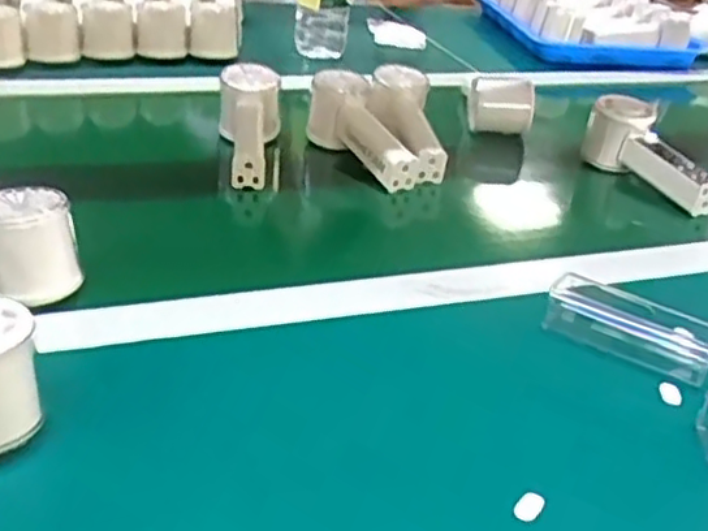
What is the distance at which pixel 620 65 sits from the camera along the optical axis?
1.127 metres

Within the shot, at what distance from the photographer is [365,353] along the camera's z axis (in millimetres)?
490

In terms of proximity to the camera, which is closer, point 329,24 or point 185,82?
point 185,82

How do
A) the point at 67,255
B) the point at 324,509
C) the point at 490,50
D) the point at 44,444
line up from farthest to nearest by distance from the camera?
the point at 490,50 > the point at 67,255 > the point at 324,509 > the point at 44,444

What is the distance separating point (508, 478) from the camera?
0.469 metres

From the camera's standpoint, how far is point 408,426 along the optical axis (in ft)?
1.556

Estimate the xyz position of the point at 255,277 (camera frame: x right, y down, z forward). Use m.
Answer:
(-0.091, 0.012, 0.761)

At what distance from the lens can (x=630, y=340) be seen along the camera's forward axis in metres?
0.510

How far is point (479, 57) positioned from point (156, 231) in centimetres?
75.7

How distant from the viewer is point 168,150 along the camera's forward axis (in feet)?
3.449

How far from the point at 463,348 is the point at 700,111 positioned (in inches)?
36.35

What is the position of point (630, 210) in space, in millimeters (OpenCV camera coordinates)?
(263, -53, 778)

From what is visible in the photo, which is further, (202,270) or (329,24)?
(329,24)

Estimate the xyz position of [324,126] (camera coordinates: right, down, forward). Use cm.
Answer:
(-2.8, -13.3, 78.7)

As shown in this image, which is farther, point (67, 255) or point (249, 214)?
point (249, 214)

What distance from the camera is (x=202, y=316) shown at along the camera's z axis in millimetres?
525

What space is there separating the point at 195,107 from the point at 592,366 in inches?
25.83

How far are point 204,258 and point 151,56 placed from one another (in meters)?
0.391

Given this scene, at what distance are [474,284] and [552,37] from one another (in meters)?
0.705

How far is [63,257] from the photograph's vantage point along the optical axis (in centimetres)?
50.8

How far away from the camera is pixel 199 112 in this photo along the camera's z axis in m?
1.005

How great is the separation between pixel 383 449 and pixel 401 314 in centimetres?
9.1

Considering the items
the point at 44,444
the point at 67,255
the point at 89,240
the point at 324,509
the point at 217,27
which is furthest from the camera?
the point at 217,27
